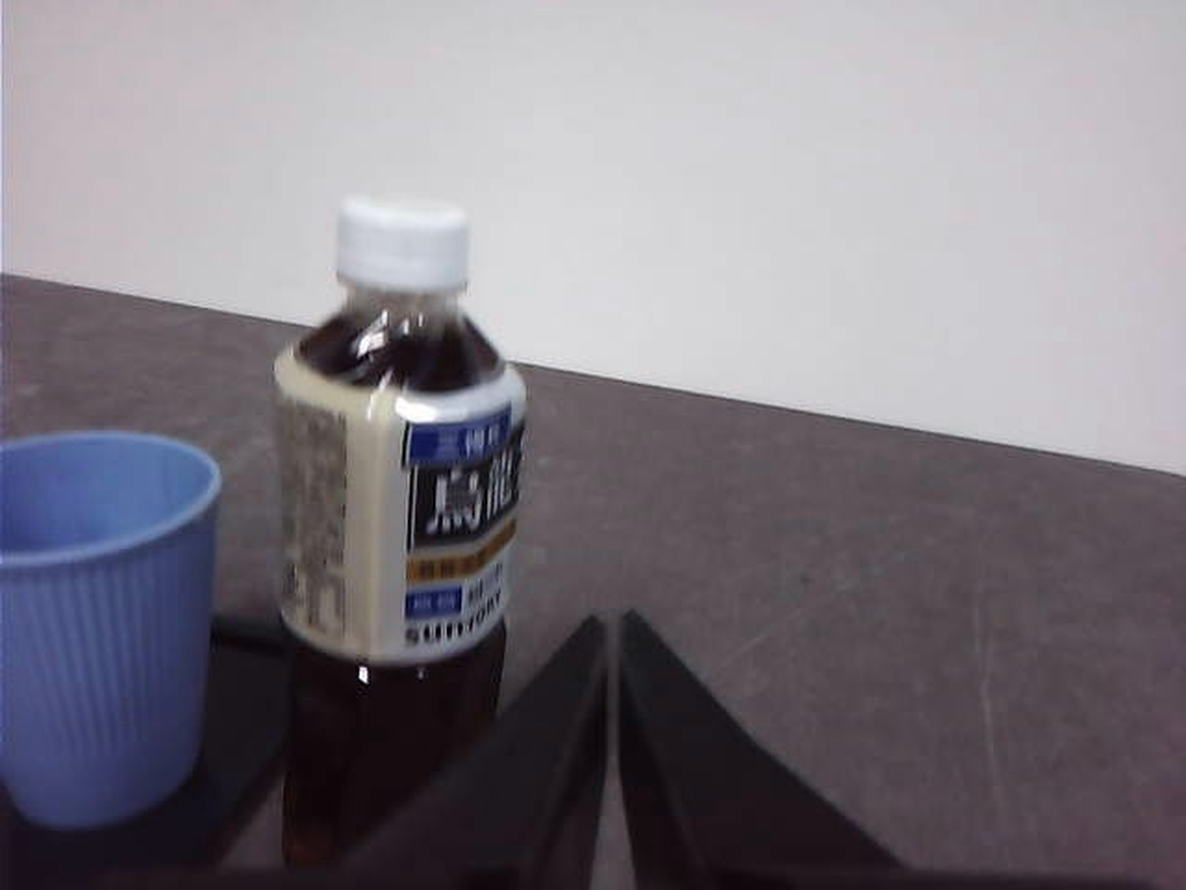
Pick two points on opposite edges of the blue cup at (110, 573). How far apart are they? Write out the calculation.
Actual span ≈ 12.3 cm
Opposite edges: (110, 432), (110, 822)
Span in the image = 822 - 432 = 390 px
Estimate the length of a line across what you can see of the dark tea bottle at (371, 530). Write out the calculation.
Actual span ≈ 5.7 cm
Opposite edges: (283, 532), (514, 528)
Span in the image = √((514 - 283)² + (532 - 528)²) = 231 px
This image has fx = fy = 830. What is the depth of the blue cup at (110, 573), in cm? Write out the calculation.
Distance from the camera = focal length × actual span / span in the image = 830 × 12.3 / 390 = 26.2 cm
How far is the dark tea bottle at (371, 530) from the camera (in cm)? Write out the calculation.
Distance from the camera = focal length × actual span / span in the image = 830 × 5.7 / 231 = 20.5 cm
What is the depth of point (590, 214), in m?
0.678
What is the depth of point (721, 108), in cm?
63.7
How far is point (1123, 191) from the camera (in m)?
0.628
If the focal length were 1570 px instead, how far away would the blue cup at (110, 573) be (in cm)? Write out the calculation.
Distance from the camera = focal length × actual span / span in the image = 1570 × 12.3 / 390 = 49.5 cm
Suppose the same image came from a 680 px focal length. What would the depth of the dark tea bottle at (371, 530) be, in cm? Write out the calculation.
Distance from the camera = focal length × actual span / span in the image = 680 × 5.7 / 231 = 16.8 cm
